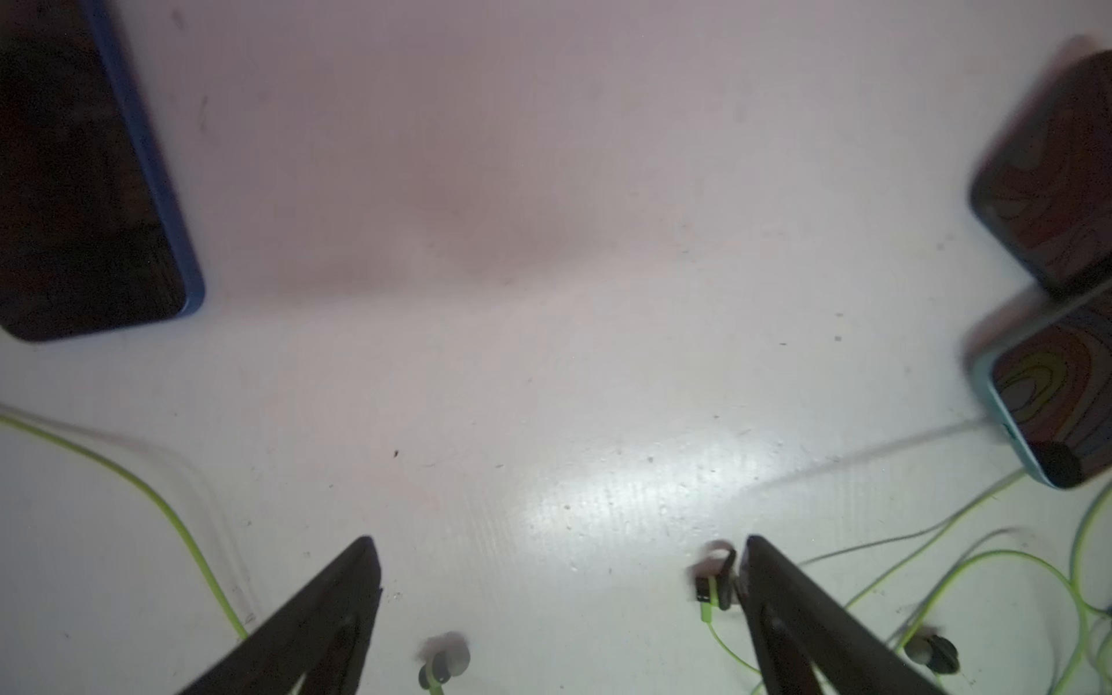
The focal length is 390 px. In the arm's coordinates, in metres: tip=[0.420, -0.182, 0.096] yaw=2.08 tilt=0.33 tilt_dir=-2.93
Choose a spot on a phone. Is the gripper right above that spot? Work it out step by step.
Phone: pixel (98, 262)
Spot straight below the gripper: (539, 431)
Error right in the image ≈ -0.161 m
Error up in the image ≈ 0.070 m
Image right, in the arm's axes = (cos(yaw), sin(yaw)) = (cos(2.08), sin(2.08)) = (-0.487, 0.873)
Image up, in the arm's axes = (-sin(yaw), cos(yaw)) = (-0.873, -0.487)
Move = error right × image right + error up × image up = -0.161 × (-0.487, 0.873) + 0.070 × (-0.873, -0.487) = (0.017, -0.175) m
Target = tip + move = (0.420, -0.182) + (0.017, -0.175) = (0.437, -0.357) m
Length of the move = √(0.017² + (-0.175)²) = 0.176 m
Lined up (within 0.02 m)? 0.176 ≥ 0.02, so no
